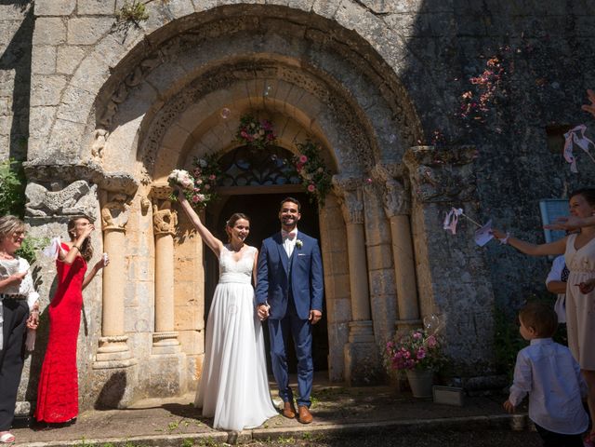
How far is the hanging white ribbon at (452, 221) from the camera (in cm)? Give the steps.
Endpoints: (461, 208), (450, 233)
Real span: about 28.4 cm
Span in the image = sqrt((461 - 450)^2 + (233 - 208)^2) = 27 px
Focal length: about 460 px
Distance = focal length * real span / span in the image = 460 * 28.4 / 27 = 483.9 cm
